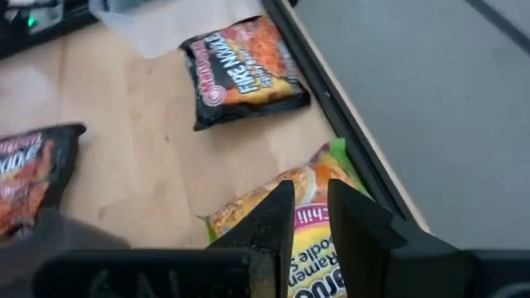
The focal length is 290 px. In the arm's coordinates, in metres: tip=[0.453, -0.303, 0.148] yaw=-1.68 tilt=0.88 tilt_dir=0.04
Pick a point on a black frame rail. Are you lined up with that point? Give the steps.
Black frame rail: pixel (341, 132)
Spot straight below the gripper: (322, 239)
Gap right in the image: about 0.023 m
Gap up in the image: about 0.103 m
Image right, in the arm's axes = (cos(yaw), sin(yaw)) = (cos(-1.68), sin(-1.68)) = (-0.109, -0.994)
Image up, in the arm's axes = (-sin(yaw), cos(yaw)) = (0.994, -0.109)
Move = gap right * image right + gap up * image up = 0.023 * (-0.109, -0.994) + 0.103 * (0.994, -0.109) = (0.100, -0.034) m
Target = tip + move = (0.453, -0.303) + (0.100, -0.034) = (0.553, -0.337) m
Distance to move = sqrt(0.100^2 + (-0.034)^2) = 0.106 m
Lined up (within 0.02 m)? 0.106 >= 0.02, so no
